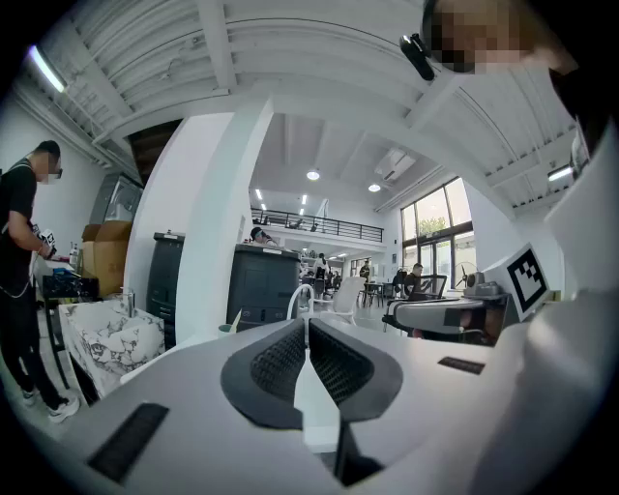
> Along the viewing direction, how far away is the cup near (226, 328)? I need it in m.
About 0.543 m
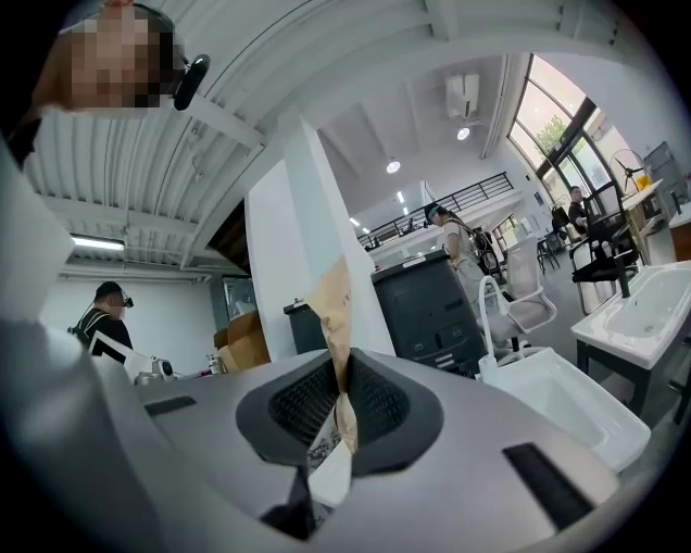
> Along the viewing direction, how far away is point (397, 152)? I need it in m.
About 4.354 m
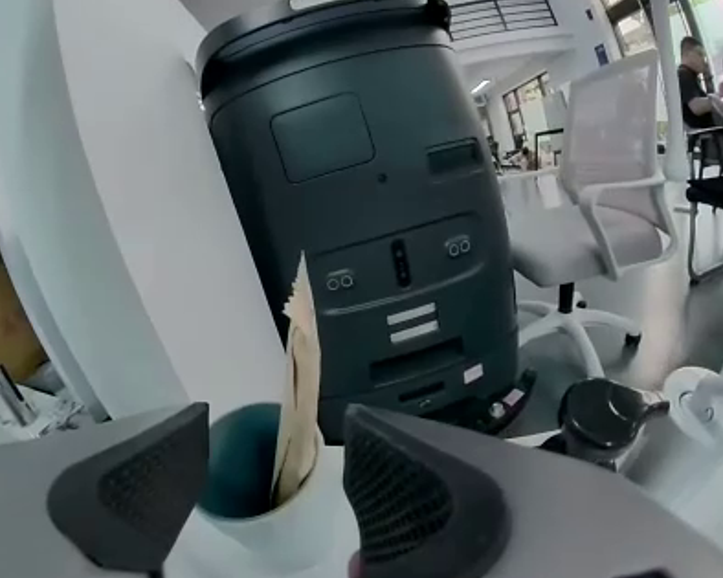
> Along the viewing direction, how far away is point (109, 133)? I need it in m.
About 0.166 m
